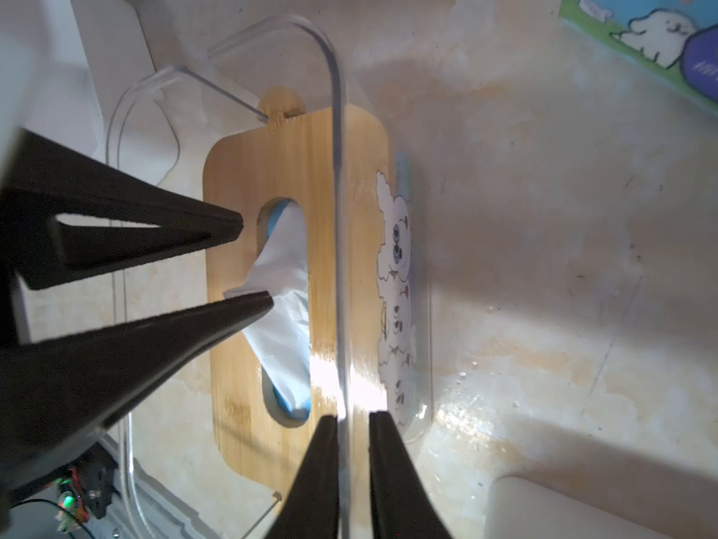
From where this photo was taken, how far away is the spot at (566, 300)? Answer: It's roughly 15.1 cm from the lens.
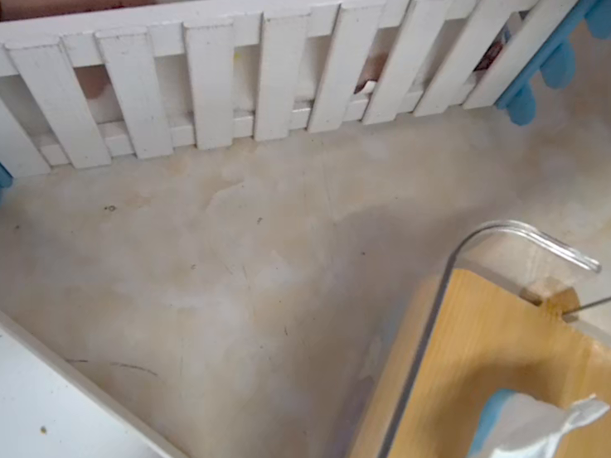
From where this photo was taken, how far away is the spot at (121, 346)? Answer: It's roughly 26.9 cm from the lens.
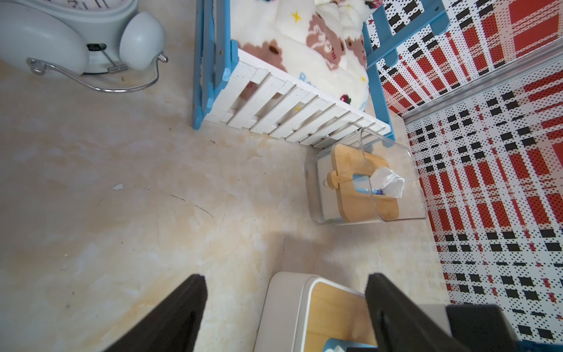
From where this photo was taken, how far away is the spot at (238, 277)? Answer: It's roughly 21.6 cm from the lens.
